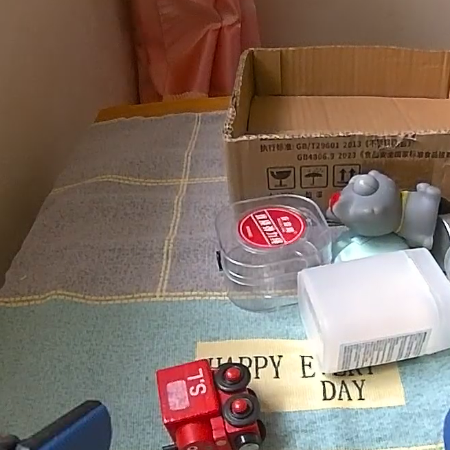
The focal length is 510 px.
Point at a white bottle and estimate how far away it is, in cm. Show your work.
Position in the image: (378, 308)
Edge pixels: (370, 255), (390, 362)
Size in the image = √((390 − 370)² + (362 − 255)²) = 109 px
Physical size ≈ 6.5 cm
Distance from the camera = focal length × physical size / size in the image = 510 × 6.5 / 109 = 30.4 cm
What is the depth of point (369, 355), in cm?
28.2
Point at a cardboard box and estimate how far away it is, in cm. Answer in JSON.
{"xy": [385, 147], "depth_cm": 35.5}
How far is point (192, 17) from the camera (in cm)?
82.6
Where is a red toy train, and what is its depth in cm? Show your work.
Position in the image: (211, 408)
Edge pixels: (161, 417), (259, 404)
Size in the image = √((259 − 161)² + (417 − 404)²) = 99 px
Physical size ≈ 5.0 cm
Distance from the camera = focal length × physical size / size in the image = 510 × 5.0 / 99 = 25.8 cm
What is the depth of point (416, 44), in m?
1.16
